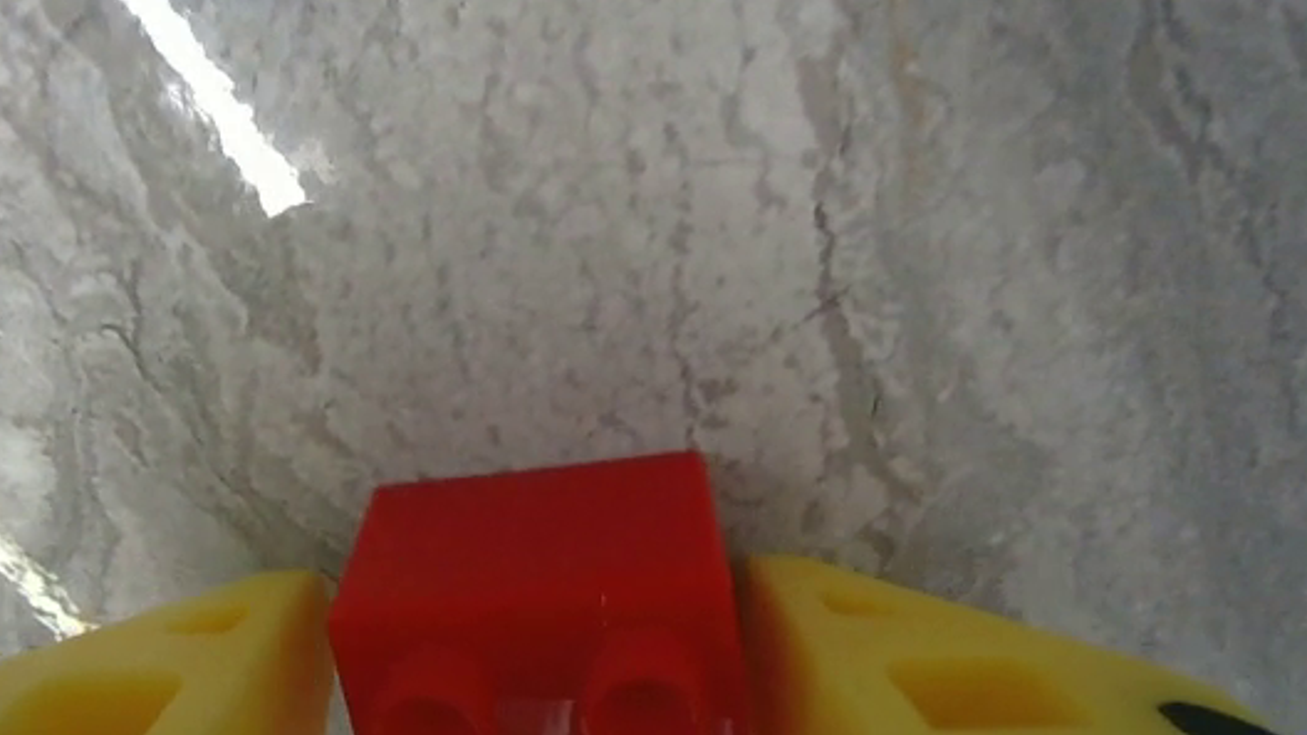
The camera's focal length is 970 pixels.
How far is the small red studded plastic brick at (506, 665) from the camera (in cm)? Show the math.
Real size ≈ 3.2 cm
Opposite edges: (341, 684), (742, 640)
Apparent size = sqrt((742 - 341)^2 + (684 - 640)^2) = 403 px
Depth = focal length * real size / apparent size = 970 * 3.2 / 403 = 7.7 cm
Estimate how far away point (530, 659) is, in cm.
7.6
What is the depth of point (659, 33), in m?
0.08
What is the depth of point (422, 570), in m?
0.08
